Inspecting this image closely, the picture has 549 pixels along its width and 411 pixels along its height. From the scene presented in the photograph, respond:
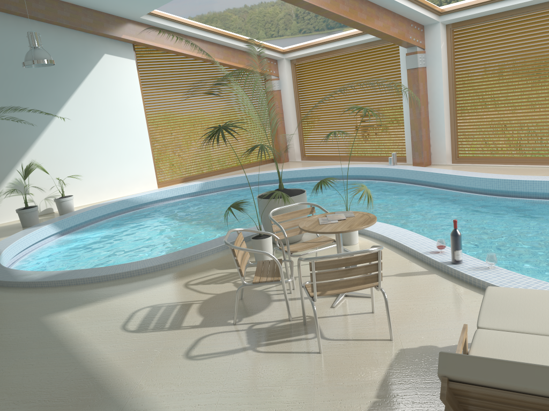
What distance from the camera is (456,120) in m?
10.5

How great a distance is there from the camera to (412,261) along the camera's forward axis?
507 centimetres

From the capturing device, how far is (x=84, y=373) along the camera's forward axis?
11.8 ft

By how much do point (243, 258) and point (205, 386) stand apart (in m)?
1.32

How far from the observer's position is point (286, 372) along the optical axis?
329 centimetres

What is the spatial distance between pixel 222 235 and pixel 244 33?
12.9 m

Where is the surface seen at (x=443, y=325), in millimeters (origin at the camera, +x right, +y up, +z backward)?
(1301, -922, -3657)

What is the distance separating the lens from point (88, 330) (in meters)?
4.36

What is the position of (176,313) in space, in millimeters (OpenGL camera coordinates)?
(-925, -1021, -4493)

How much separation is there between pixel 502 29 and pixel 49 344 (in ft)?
31.8

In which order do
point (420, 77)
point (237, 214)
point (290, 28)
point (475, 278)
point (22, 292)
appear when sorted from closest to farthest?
point (475, 278) < point (22, 292) < point (237, 214) < point (420, 77) < point (290, 28)

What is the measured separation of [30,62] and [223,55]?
6059mm

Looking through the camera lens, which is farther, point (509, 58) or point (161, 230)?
point (509, 58)

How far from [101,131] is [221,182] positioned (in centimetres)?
316

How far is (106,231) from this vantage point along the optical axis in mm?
9482

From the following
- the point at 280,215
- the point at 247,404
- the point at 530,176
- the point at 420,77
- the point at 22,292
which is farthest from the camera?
the point at 420,77

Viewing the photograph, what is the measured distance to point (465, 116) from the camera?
10.5 m

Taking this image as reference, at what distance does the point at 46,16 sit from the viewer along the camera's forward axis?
1010 centimetres

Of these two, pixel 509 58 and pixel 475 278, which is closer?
pixel 475 278

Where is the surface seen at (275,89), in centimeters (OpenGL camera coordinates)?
(4, 346, -1417)

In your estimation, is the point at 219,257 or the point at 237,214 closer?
the point at 219,257

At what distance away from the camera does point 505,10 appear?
9.13m

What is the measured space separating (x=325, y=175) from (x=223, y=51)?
14.6 ft
